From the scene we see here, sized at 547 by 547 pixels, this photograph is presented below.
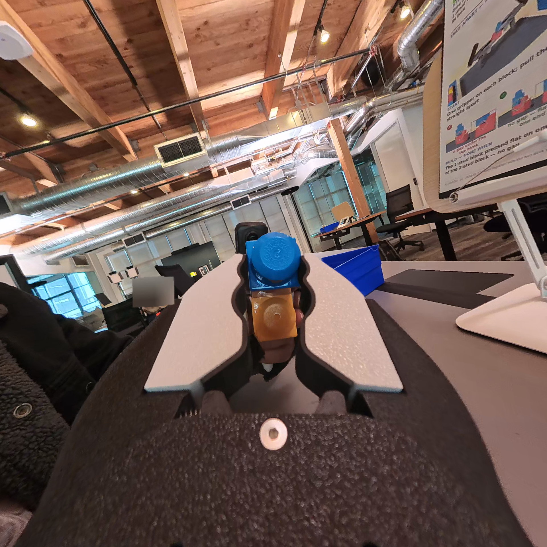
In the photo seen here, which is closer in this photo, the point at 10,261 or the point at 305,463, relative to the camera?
the point at 305,463

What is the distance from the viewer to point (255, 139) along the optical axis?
370.7cm

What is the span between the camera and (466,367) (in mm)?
243

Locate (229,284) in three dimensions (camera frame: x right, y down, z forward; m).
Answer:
(-0.020, 0.005, 0.102)

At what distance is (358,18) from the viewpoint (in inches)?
120.88

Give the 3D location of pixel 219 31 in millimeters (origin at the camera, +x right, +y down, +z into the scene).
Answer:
(-623, -2808, 2663)

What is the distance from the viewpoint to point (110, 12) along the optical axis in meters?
2.109

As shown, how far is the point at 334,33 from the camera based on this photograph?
10.791 feet

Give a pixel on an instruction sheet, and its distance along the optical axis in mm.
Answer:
(488, 89), 265 mm

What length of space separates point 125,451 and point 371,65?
5.620 meters

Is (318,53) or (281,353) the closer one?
(281,353)

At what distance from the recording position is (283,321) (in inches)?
5.80

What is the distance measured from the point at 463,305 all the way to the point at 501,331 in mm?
97

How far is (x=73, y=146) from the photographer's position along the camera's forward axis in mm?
3473

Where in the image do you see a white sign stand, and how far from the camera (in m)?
[509, 319], 0.283 m

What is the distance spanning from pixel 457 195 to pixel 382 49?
5.603m

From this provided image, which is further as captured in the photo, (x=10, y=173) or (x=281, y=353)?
(x=10, y=173)

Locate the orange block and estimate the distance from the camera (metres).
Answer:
(273, 318), 0.145 metres

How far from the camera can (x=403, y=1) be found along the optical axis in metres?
3.070

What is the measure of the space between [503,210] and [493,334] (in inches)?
5.92
